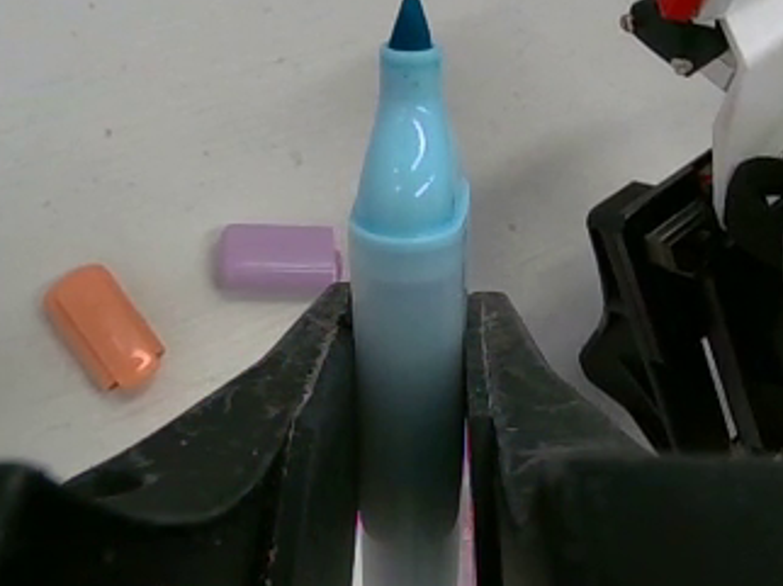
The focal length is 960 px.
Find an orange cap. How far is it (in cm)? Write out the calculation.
Position in the image: (100, 327)
Edges: (64, 275), (144, 385)
Size in the image = sqrt((144 - 64)**2 + (385 - 275)**2) = 136 px
Real size ~ 4.6 cm
Distance = focal length * real size / size in the image = 960 * 4.6 / 136 = 32.5 cm
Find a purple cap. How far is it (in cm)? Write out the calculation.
Position in the image: (263, 256)
Edges: (277, 292), (280, 227)
Size in the image = sqrt((280 - 277)**2 + (292 - 227)**2) = 65 px
Real size ~ 2.3 cm
Distance = focal length * real size / size in the image = 960 * 2.3 / 65 = 34.0 cm
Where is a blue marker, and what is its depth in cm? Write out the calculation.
Position in the image: (409, 207)
Edges: (355, 349), (460, 351)
Size in the image = sqrt((460 - 355)**2 + (351 - 349)**2) = 105 px
Real size ~ 1.3 cm
Distance = focal length * real size / size in the image = 960 * 1.3 / 105 = 11.9 cm
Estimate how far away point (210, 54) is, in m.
0.373
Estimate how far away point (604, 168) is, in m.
0.406
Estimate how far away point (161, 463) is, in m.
0.080
